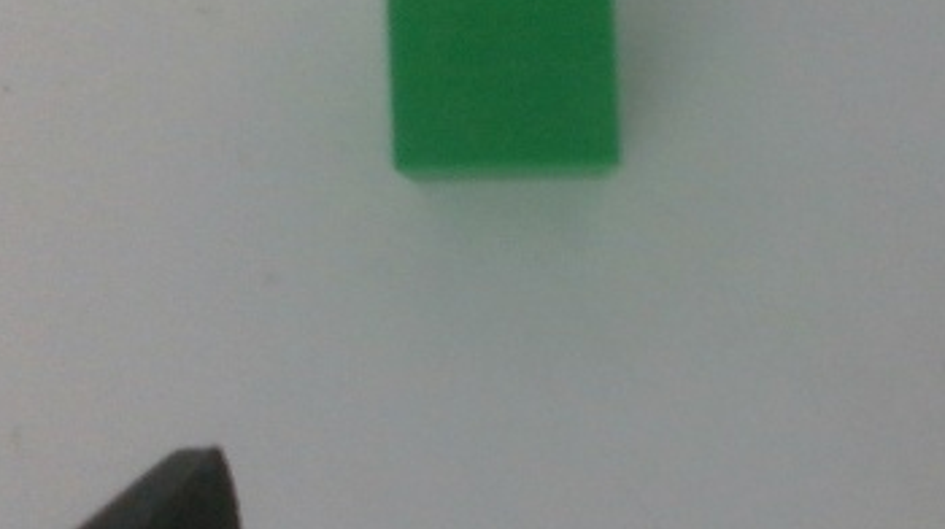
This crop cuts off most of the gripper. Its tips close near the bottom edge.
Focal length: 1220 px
L/R of the green cube w.r.t. gripper: left
the green cube offset above or below gripper aim (wrist camera): up: 17 mm
end effector to the green cube axial: 163 mm
